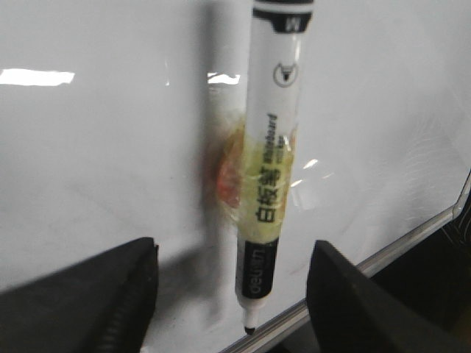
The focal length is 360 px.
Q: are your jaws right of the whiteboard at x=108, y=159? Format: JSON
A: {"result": true}
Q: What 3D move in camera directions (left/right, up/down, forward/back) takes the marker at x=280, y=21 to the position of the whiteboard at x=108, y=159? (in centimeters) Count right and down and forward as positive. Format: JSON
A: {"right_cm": -4.5, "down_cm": 3.1, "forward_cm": 1.8}
